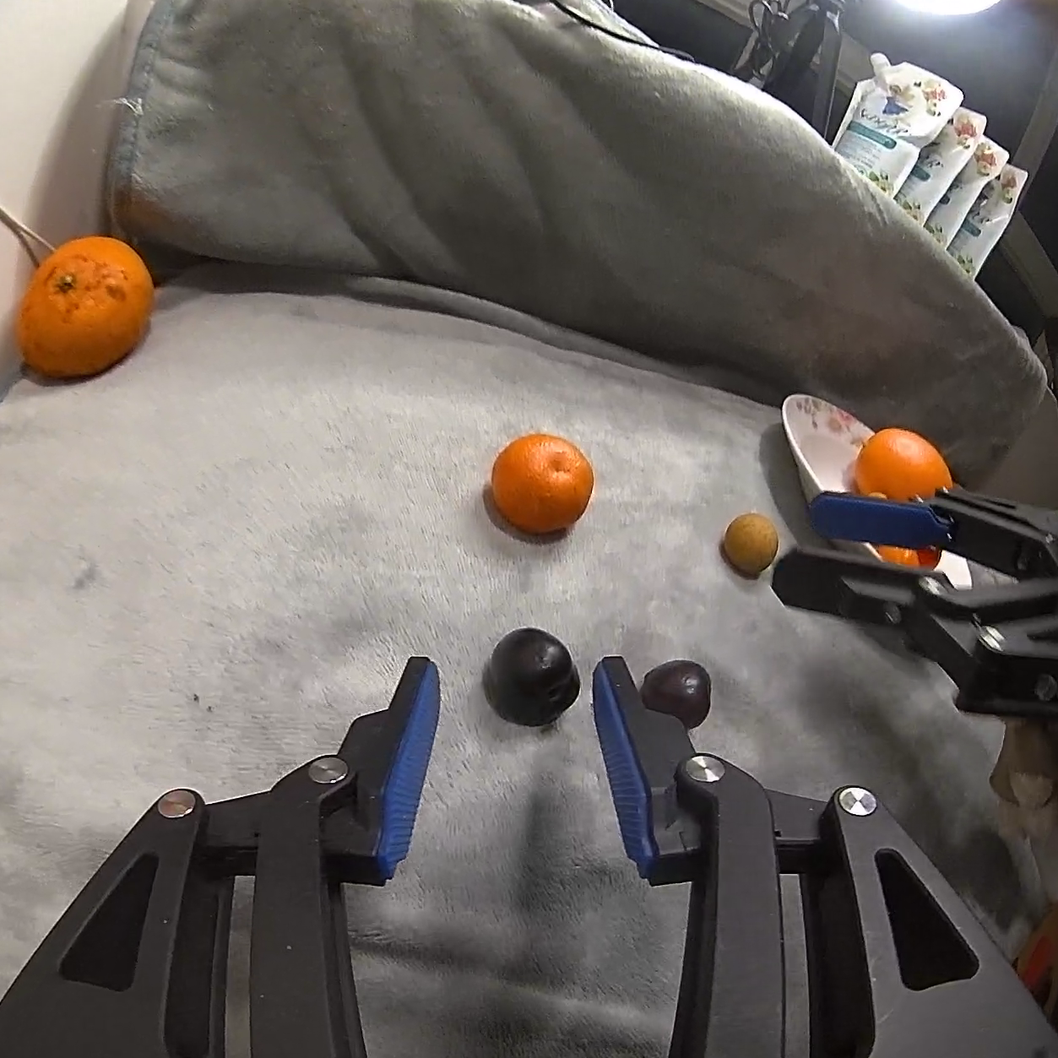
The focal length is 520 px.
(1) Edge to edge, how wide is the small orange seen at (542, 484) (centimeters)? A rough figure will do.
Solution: About 4 centimeters
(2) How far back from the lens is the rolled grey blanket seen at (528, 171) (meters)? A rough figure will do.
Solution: About 0.22 meters
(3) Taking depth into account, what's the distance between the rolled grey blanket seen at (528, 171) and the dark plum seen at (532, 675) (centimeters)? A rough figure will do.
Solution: About 24 centimeters
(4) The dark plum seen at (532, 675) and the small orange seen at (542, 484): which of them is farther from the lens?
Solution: The small orange
